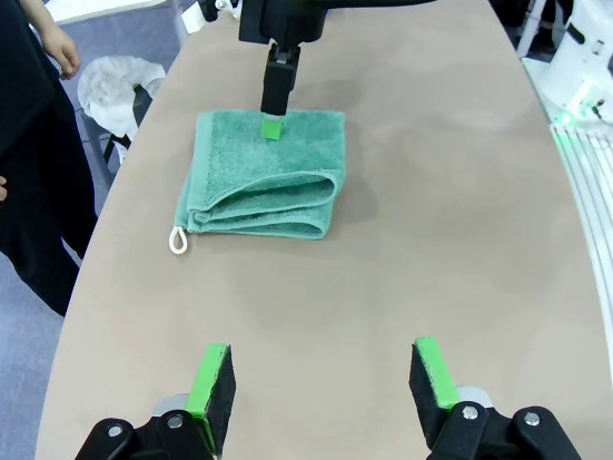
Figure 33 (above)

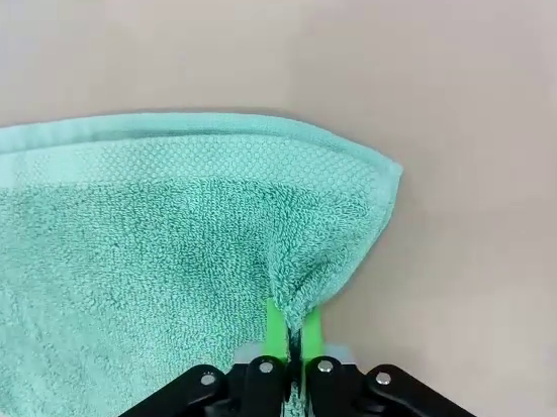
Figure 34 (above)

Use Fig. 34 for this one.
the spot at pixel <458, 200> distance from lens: 0.153 m
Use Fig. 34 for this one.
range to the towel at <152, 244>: 0.143 m
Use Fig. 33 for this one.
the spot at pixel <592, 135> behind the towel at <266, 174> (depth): 0.243 m
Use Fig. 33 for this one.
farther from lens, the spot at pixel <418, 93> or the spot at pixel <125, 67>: the spot at pixel <125, 67>
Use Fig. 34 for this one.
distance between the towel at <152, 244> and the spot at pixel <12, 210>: 0.075 m
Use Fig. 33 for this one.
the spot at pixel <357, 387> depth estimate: 0.342 m
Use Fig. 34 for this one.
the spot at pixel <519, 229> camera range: 0.155 m
